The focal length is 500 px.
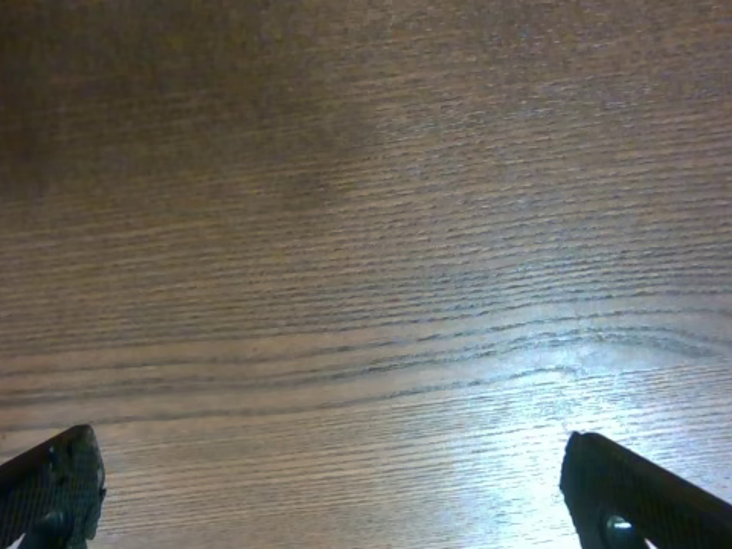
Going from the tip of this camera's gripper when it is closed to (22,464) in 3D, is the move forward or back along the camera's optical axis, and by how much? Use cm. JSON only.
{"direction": "back", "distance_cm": 2.4}

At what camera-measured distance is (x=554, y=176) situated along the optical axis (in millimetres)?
161

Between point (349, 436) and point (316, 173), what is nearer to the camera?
point (316, 173)

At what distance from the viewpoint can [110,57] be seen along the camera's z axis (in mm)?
142

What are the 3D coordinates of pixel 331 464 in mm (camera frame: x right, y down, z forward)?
(-13, 69, 178)

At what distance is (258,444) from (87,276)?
0.082 m

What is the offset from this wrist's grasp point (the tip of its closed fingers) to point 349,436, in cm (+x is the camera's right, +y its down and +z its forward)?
(0.0, 2.3, 8.1)

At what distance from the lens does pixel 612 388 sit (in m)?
0.179

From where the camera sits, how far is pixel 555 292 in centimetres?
16.9

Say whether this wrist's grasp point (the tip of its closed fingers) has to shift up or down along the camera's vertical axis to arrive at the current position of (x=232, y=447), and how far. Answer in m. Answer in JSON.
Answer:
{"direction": "down", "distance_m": 0.027}

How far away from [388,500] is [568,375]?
0.260 ft

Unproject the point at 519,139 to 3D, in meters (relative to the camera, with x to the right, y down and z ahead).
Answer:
(0.048, -0.042, 0.157)

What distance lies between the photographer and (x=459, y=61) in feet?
0.494

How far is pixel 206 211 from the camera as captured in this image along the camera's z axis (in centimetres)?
15.4

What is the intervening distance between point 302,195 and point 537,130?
7.6 centimetres

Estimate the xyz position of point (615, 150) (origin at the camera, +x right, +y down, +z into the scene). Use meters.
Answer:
(0.079, -0.039, 0.160)

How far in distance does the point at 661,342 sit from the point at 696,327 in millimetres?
13

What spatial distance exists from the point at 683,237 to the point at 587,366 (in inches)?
2.10

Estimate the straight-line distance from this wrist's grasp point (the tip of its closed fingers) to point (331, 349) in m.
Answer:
0.074

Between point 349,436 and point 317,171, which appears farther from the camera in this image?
point 349,436

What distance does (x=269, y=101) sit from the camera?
148 mm

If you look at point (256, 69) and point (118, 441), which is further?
point (118, 441)

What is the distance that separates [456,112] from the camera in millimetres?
154

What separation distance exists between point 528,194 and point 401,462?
0.339 feet

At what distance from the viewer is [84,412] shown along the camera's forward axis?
0.547 feet
